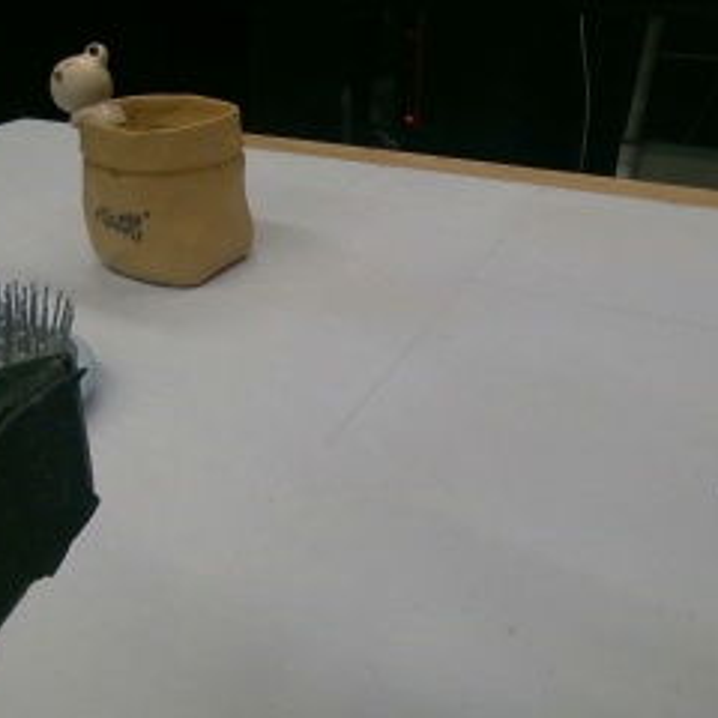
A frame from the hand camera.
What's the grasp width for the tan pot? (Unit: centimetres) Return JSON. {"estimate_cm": 7.6}
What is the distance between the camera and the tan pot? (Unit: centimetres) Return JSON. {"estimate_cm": 29.4}
